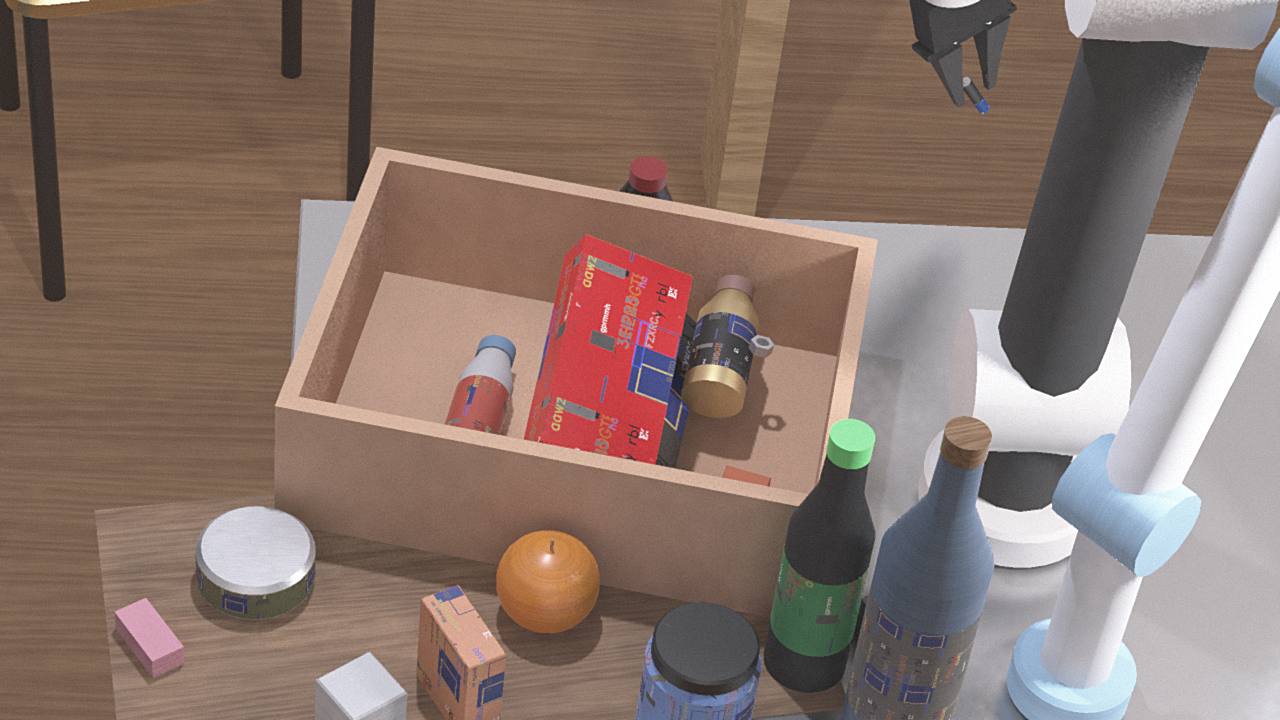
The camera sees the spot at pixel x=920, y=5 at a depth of 2.2 m.
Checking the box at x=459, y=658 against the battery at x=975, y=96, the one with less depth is the box.
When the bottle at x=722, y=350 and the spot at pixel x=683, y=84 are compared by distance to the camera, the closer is the bottle at x=722, y=350.
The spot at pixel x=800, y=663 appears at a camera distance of 1.9 m.
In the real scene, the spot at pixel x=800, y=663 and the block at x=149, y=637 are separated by 0.5 m, point to point.
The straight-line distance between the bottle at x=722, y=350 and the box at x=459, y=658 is 0.4 m.
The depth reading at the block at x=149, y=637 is 1.9 m.
